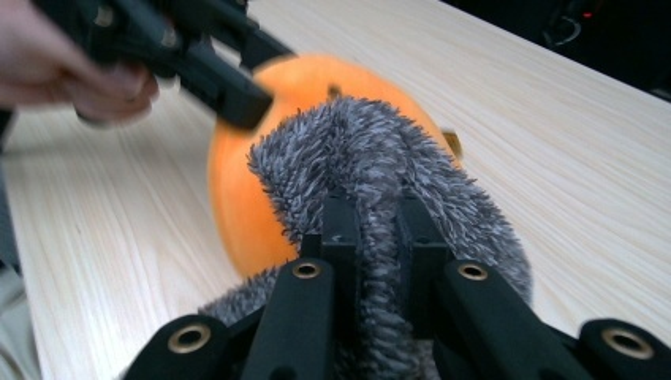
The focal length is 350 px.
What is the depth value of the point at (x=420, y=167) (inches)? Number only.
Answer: 4.7
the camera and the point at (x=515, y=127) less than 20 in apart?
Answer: Yes.
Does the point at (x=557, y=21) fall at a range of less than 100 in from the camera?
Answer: Yes.
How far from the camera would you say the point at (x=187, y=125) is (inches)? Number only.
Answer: 12.0
